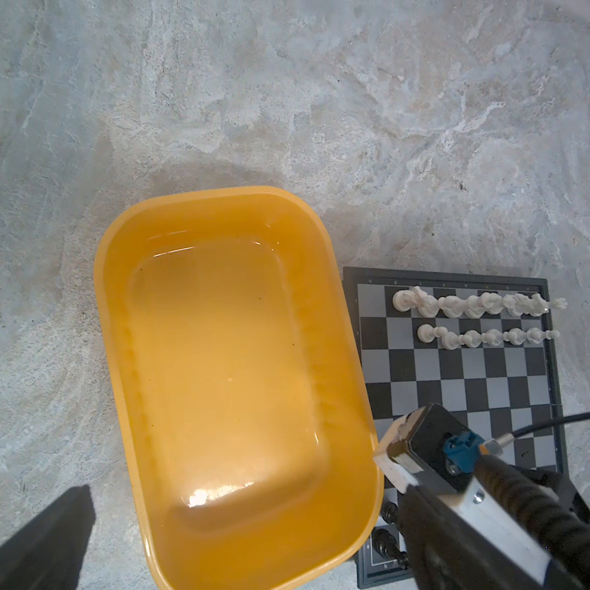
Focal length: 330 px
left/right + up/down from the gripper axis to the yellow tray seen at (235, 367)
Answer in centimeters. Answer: left: 0.7cm, down: 7.5cm
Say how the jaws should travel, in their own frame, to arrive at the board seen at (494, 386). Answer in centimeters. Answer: right: 24.8cm, down: 11.7cm, forward: 19.6cm
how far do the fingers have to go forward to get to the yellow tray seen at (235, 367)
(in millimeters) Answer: 169mm
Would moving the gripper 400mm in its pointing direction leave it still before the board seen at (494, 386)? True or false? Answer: false
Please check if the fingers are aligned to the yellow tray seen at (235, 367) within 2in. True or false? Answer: false
